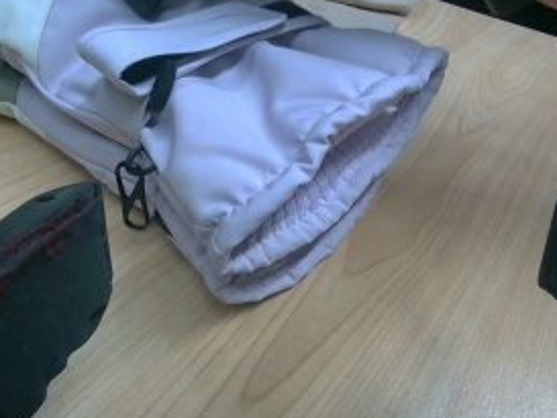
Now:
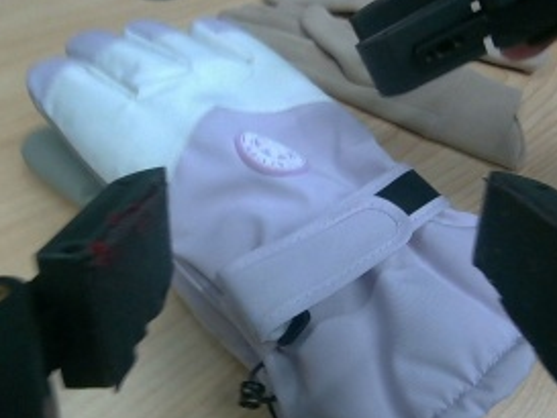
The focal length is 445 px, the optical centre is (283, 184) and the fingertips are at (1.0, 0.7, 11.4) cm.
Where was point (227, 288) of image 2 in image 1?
[89, 50]
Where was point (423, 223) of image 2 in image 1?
[300, 22]
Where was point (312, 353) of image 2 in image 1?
[184, 97]
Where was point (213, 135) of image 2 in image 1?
out of view
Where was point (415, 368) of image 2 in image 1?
[295, 103]
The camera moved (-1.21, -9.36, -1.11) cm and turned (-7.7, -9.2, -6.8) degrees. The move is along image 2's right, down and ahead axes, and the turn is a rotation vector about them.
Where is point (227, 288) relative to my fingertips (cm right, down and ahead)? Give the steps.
Same point in image 1: (89, 50)
Lens distortion: small
Without the rotation = (89, 50) rotated by (7.7, 9.2, 6.8) degrees = (182, -28)
Shift in y = -28 - 288 = -316 px
Pixels from centre = -28 - 184 = -212 px
Depth = (focal length * move down - pixels from centre * move ahead) / shift = (445 * (-9.36) - (-212) * (-1.11)) / (-316) = (-4165.2 - 235.32) / (-316) = -4400.52 / (-316) = 13.9 cm
Right of the camera = (x - centre x) * depth / focal length = (227 - 283) * 13.9 / 445 = -1.7 cm
Down from the camera = (y - centre y) * depth / focal length = (288 - 184) * 13.9 / 445 = 3.2 cm
From the fingertips = (right, down, depth) - fingertips = (-1.7, 3.2, 13.9) - (1.0, 0.7, 11.4) = (-2.7, 2.5, 2.5) cm
Would closing now pinch that exact spot? no
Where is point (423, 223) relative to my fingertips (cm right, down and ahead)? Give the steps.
Same point in image 1: (300, 22)
Lens distortion: small
Without the rotation = (300, 22) rotated by (7.7, 9.2, 6.8) degrees = (401, -47)
Shift in y = -47 - 223 = -270 px
Pixels from centre = -47 - 184 = -231 px
Depth = (focal length * move down - pixels from centre * move ahead) / shift = (445 * (-9.36) - (-231) * (-1.11)) / (-270) = (-4165.2 - 256.41) / (-270) = -4421.61 / (-270) = 16.4 cm
Right of the camera = (x - centre x) * depth / focal length = (423 - 283) * 16.4 / 445 = 5.2 cm
Down from the camera = (y - centre y) * depth / focal length = (223 - 184) * 16.4 / 445 = 1.4 cm
From the fingertips = (right, down, depth) - fingertips = (5.2, 1.4, 16.4) - (1.0, 0.7, 11.4) = (4.2, 0.7, 5.0) cm
Would closing now pinch that exact spot? no
